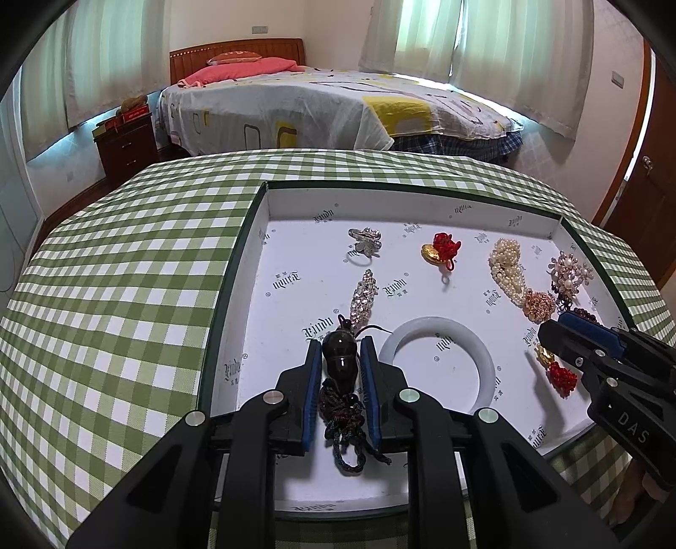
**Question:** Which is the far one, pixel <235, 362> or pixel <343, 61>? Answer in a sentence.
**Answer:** In terms of distance to the camera, between pixel <235, 362> and pixel <343, 61> the larger belongs to pixel <343, 61>.

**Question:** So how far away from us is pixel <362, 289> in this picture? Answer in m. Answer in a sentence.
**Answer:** Measured from the camera, pixel <362, 289> is 0.159 m away.

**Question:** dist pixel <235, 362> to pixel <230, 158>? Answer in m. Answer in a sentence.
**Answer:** distance from pixel <235, 362> to pixel <230, 158> is roughly 0.373 m

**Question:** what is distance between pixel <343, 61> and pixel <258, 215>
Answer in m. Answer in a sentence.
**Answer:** The segment joining pixel <343, 61> and pixel <258, 215> has a length of 2.451 m.

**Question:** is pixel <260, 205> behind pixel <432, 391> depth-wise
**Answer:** yes

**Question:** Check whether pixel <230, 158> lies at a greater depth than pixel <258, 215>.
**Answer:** yes

